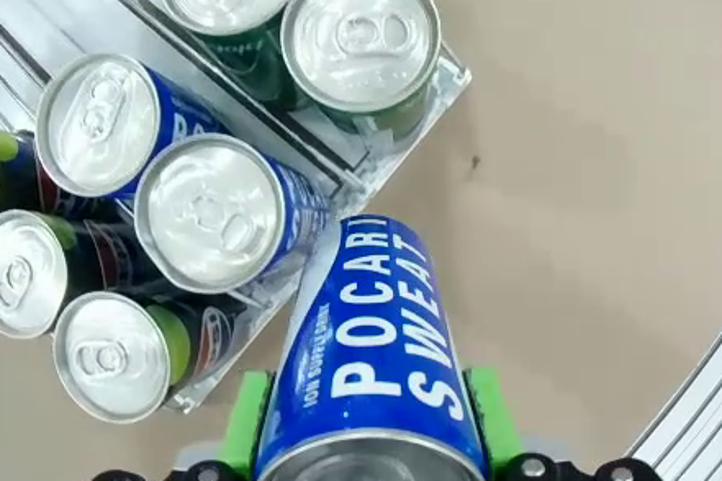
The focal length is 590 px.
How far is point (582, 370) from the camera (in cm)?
32.1
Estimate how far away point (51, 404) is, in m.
0.34
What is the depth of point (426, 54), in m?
0.19
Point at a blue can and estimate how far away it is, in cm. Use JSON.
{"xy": [367, 432], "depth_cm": 9.7}
